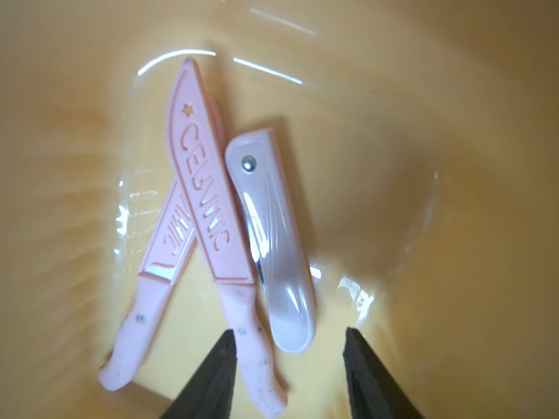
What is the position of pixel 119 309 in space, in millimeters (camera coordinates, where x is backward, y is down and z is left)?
(-135, 52, 88)

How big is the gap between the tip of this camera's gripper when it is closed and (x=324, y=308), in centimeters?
2.6

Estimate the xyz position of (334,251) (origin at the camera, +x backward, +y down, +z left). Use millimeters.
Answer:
(-105, 17, -25)

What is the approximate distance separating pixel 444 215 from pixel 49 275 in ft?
0.519

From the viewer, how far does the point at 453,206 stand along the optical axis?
0.084 m

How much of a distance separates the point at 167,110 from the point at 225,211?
1.55 inches

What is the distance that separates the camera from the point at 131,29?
0.087 meters

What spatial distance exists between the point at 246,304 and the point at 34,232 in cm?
8.2

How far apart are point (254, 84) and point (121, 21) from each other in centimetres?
4.8

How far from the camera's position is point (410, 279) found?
0.096 meters

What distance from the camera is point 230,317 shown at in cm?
11.1

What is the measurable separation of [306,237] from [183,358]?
0.103 m

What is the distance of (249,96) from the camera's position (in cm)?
9.2

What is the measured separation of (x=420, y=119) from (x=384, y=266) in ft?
0.192

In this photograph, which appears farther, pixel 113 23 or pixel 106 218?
pixel 106 218

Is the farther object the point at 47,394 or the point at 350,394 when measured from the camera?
the point at 47,394

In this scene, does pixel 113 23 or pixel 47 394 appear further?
pixel 47 394

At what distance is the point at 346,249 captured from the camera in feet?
0.340

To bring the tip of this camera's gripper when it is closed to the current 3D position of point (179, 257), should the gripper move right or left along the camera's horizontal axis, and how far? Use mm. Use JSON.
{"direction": "left", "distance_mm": 52}

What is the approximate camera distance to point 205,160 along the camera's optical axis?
0.089 m

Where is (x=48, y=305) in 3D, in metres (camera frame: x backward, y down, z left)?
(-0.104, 0.038, 0.097)

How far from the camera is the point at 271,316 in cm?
10.6

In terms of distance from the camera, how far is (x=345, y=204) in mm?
98

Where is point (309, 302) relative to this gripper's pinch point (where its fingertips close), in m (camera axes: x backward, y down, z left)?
(-0.007, -0.012, -0.007)

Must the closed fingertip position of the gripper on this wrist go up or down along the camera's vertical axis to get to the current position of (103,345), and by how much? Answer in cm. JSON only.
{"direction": "down", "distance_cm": 2.2}
